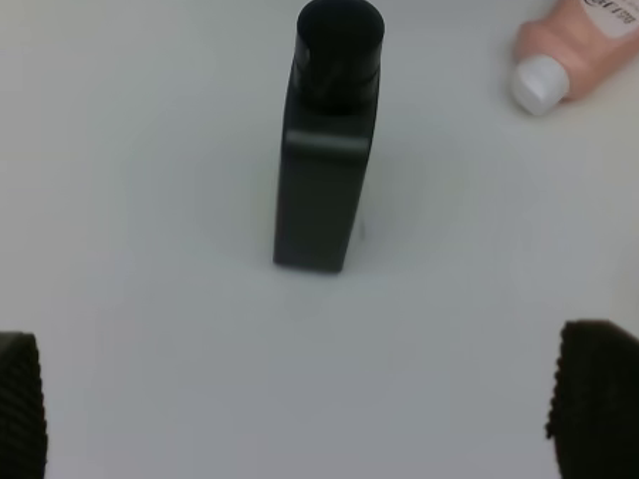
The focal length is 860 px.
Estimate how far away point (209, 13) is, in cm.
49.8
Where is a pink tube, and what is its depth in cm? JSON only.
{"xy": [588, 31], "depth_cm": 46.2}
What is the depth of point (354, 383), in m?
0.372
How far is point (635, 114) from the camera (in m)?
0.470
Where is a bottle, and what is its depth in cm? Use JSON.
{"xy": [328, 154], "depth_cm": 31.8}
